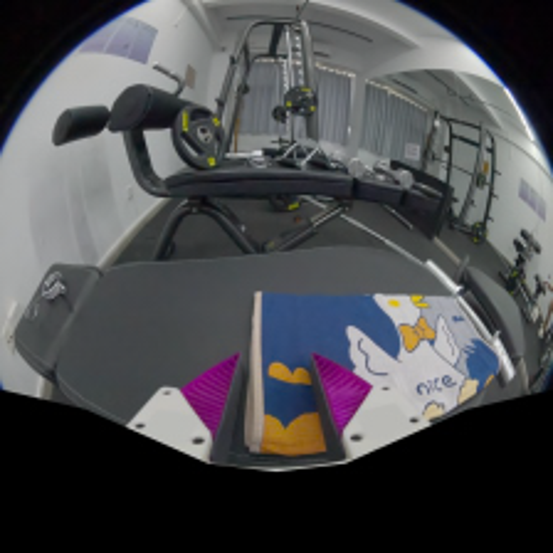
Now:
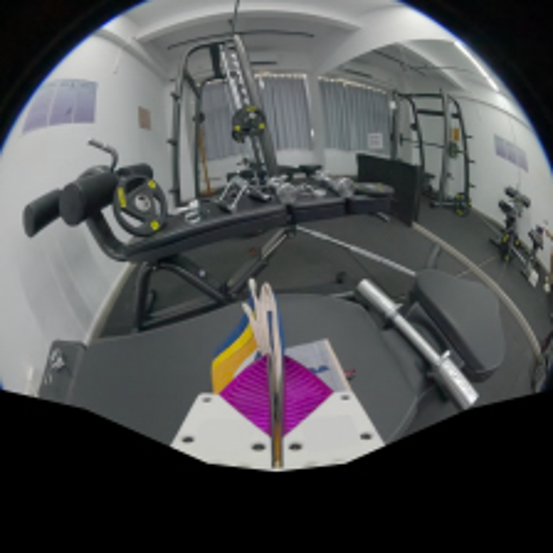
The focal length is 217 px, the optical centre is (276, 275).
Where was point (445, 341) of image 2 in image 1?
[492, 327]
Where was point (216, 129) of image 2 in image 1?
[255, 105]
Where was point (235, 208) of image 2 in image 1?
[305, 166]
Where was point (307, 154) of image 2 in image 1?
[339, 148]
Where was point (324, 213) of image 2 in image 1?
[384, 196]
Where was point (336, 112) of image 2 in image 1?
[376, 116]
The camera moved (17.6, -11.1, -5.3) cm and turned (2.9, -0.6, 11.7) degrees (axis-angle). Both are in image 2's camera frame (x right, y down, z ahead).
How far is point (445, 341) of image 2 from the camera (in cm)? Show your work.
Match in image 1: (492, 327)
Lens distortion: too large to triangulate
Depth by eye ≈ 33.4 cm
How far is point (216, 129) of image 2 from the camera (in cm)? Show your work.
Match in image 1: (255, 105)
Lens distortion: too large to triangulate
Depth by eye ≈ 349.6 cm
